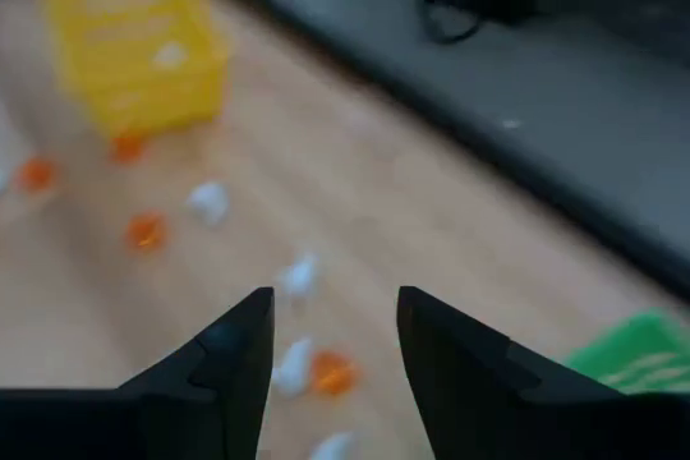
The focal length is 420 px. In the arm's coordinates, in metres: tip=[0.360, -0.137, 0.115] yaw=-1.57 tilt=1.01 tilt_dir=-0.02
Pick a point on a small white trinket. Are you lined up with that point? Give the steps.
Small white trinket: at (289, 375)
Where the gripper would land if lowered straight down: (309, 419)
Offset right in the image ≈ -0.011 m
Offset up in the image ≈ 0.020 m
Image right, in the arm's axes = (cos(yaw), sin(yaw)) = (cos(-1.57), sin(-1.57)) = (0.001, -1.000)
Image up, in the arm's axes = (-sin(yaw), cos(yaw)) = (1.000, 0.001)
Move = offset right × image right + offset up × image up = -0.011 × (0.001, -1.000) + 0.020 × (1.000, 0.001) = (0.020, 0.011) m
New position = tip + move = (0.360, -0.137) + (0.020, 0.011) = (0.380, -0.126) m
Distance to move = √(0.020² + 0.011²) = 0.023 m
Lined up (within 0.02 m)? 0.023 ≥ 0.02, so no
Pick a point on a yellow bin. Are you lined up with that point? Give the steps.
Yellow bin: at (142, 56)
Where the gripper would land if lowered straight down: (309, 419)
Offset right in the image ≈ -0.145 m
Offset up in the image ≈ 0.296 m
Image right, in the arm's axes = (cos(yaw), sin(yaw)) = (cos(-1.57), sin(-1.57)) = (0.001, -1.000)
Image up, in the arm's axes = (-sin(yaw), cos(yaw)) = (1.000, 0.001)
Move = offset right × image right + offset up × image up = -0.145 × (0.001, -1.000) + 0.296 × (1.000, 0.001) = (0.296, 0.145) m
New position = tip + move = (0.360, -0.137) + (0.296, 0.145) = (0.656, 0.008) m
Distance to move = √(0.296² + 0.145²) = 0.330 m
Lined up (within 0.02 m)? 0.330 ≥ 0.02, so no
